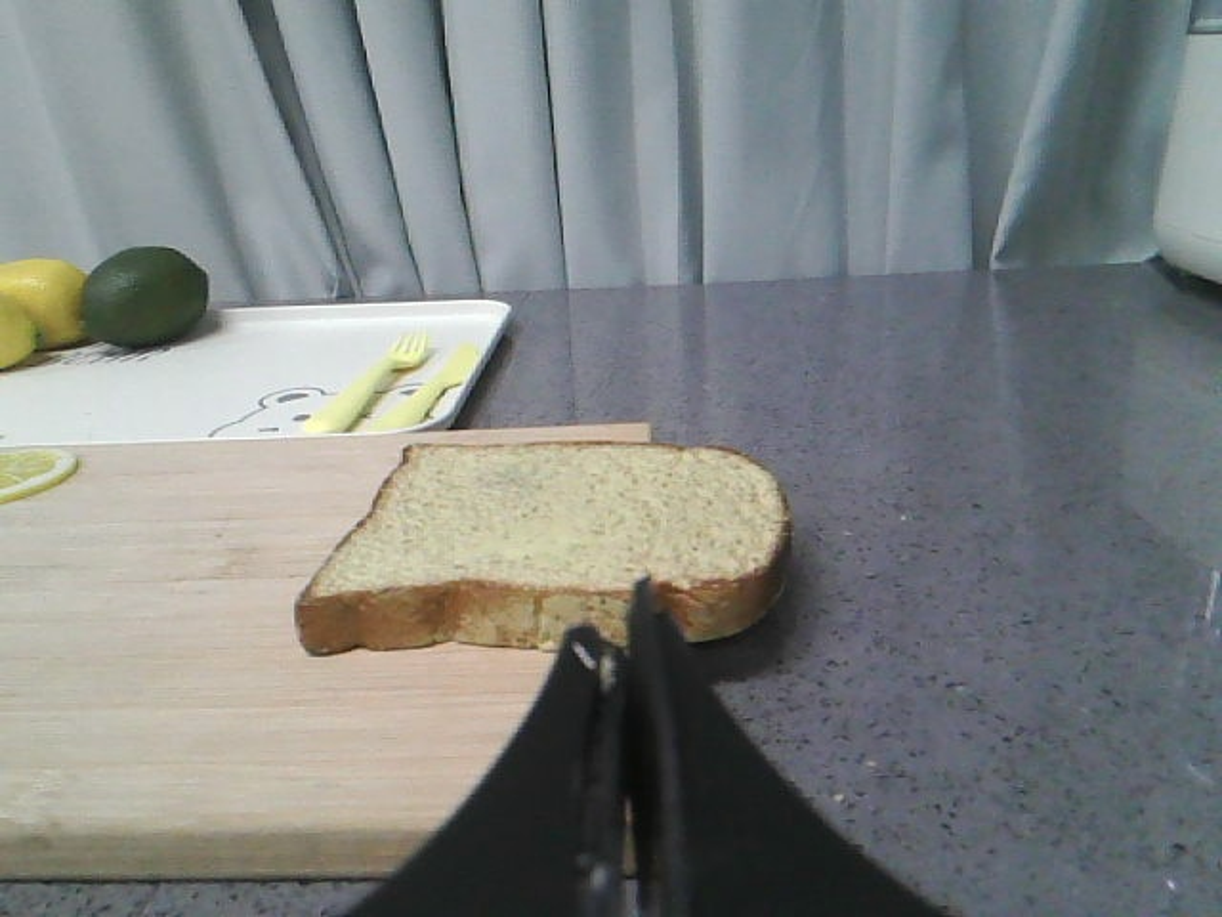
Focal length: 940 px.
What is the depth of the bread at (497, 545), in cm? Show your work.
Real size ≈ 14.1 cm
Edges: (332, 550), (791, 538)
Size in the image = √((791 - 332)² + (550 - 538)²) = 459 px
Distance from the camera = focal length · real size / size in the image = 940 · 14.1 / 459 = 28.9 cm
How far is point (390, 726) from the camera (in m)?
0.240
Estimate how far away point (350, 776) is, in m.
0.225
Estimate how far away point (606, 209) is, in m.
0.750
